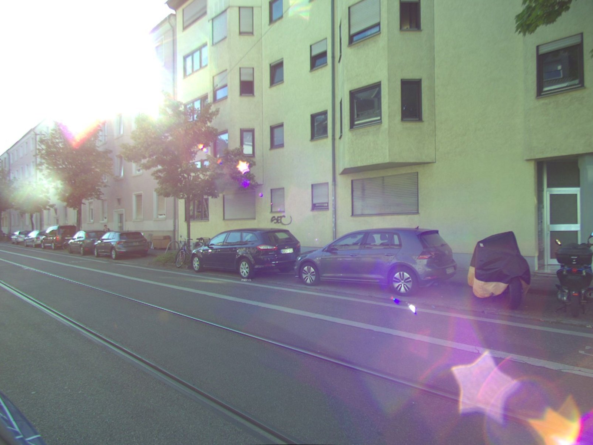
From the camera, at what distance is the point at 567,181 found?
1073cm

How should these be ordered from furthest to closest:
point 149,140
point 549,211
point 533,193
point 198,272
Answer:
1. point 149,140
2. point 198,272
3. point 549,211
4. point 533,193

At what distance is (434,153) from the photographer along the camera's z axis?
1116 centimetres

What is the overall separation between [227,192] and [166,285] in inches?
354

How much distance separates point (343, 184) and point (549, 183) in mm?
6324

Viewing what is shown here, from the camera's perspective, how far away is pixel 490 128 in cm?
1014

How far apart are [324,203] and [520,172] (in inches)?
263

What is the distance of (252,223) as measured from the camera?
56.1 ft

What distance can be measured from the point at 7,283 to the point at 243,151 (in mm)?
9824

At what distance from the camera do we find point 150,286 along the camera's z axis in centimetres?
994

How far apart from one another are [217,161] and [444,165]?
861 centimetres

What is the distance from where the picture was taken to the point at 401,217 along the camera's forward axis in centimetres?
1194

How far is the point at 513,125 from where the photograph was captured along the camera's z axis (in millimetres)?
9730

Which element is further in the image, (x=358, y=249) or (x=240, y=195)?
(x=240, y=195)

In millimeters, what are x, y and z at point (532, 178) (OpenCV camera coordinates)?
(6022, -1089, 9432)

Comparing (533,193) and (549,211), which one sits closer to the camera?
(533,193)

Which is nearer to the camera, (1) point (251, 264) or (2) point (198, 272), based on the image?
(1) point (251, 264)

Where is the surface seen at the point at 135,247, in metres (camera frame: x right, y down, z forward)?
(-8.45, 1.28, 19.36)

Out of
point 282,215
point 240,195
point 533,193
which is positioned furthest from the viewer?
point 240,195

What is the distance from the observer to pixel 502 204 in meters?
9.91

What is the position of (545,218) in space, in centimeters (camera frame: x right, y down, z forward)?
(716, -11, 1065)

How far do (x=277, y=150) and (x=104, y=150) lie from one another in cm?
2082

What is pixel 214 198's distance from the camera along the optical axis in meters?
16.4
